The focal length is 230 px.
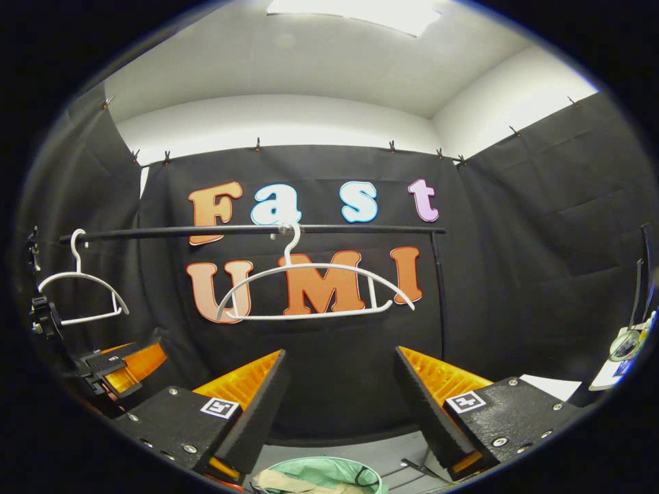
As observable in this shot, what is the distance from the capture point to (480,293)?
1067 millimetres

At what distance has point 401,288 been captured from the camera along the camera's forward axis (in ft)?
3.222

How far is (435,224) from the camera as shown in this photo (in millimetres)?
1126

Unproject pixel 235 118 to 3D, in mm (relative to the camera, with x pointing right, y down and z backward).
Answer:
(-911, -1412, -1629)

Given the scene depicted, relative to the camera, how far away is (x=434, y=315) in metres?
0.959

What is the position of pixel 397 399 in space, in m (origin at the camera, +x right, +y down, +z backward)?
(0.331, 0.853, -0.791)

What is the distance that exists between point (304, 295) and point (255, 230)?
0.566 metres

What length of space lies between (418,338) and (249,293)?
0.812m

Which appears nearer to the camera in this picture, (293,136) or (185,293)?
(185,293)

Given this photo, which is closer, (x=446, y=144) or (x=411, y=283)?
(x=411, y=283)

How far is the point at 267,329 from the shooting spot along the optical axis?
81.2 cm

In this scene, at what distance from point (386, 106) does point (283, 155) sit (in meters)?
2.024

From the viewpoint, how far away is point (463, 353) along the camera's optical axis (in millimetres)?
950

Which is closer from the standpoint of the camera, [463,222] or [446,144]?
[463,222]

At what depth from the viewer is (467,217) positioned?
118.6 centimetres

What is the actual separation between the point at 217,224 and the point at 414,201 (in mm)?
1022

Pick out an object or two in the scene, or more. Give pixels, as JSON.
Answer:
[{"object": "hamper", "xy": [324, 473]}]

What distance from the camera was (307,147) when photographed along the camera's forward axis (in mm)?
1115
